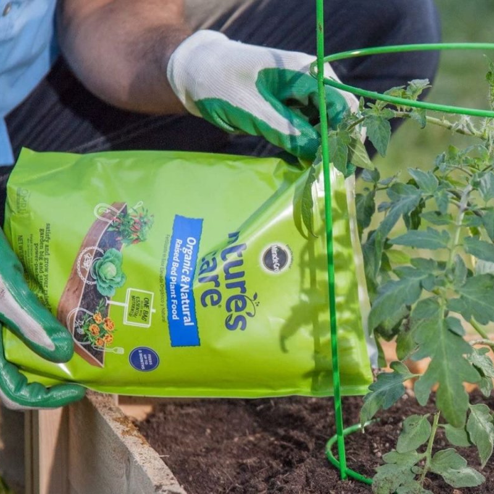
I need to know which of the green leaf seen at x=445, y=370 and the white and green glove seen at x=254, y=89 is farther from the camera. the white and green glove
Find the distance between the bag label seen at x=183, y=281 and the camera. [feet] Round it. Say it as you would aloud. four feet
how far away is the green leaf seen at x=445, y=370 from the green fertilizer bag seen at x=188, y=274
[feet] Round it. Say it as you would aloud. one foot
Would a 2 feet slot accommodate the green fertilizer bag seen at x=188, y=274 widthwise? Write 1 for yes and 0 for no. 1
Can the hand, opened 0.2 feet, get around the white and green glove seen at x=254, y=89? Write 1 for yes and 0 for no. 0
